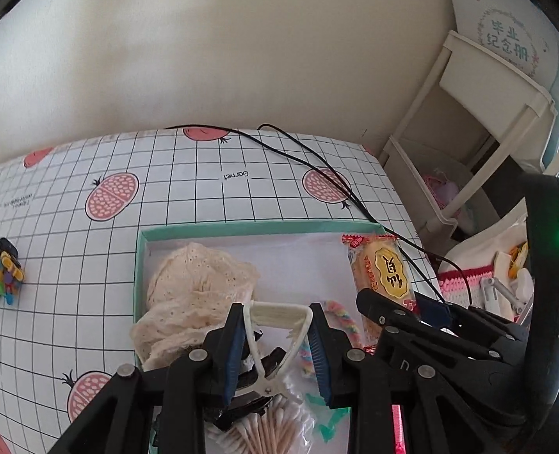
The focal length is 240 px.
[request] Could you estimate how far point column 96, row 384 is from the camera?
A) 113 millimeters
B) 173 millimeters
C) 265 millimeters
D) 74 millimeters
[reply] A
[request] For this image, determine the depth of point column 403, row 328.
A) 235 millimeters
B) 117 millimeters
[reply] B
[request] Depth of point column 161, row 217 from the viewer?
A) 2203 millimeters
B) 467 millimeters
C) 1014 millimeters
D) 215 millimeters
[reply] D
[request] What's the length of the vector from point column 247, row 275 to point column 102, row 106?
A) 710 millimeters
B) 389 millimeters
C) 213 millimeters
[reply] B
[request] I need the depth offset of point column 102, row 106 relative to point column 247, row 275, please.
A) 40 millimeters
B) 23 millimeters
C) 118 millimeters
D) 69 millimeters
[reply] C
